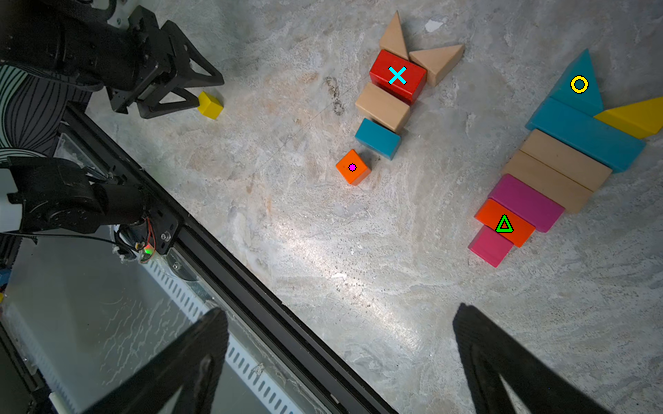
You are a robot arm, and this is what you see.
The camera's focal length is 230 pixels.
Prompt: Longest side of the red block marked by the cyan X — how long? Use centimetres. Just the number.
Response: 6

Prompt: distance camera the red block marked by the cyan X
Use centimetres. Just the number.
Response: 28

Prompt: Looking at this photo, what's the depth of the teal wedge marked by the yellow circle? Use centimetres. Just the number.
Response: 22

